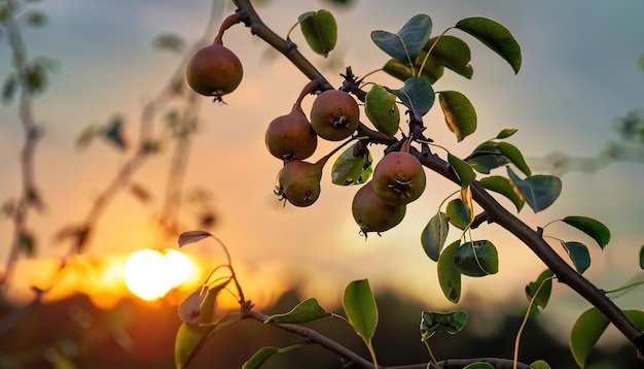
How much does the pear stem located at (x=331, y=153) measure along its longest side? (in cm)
2.9 cm.
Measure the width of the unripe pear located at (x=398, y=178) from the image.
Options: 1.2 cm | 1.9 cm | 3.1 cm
3.1 cm
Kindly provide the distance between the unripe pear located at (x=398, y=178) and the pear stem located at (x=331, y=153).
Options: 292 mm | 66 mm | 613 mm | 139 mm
66 mm
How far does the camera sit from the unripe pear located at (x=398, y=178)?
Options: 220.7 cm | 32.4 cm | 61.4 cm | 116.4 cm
61.4 cm
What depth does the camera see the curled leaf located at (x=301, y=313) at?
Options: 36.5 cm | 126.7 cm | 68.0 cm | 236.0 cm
68.0 cm
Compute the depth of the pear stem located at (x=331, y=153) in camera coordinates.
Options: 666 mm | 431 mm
666 mm
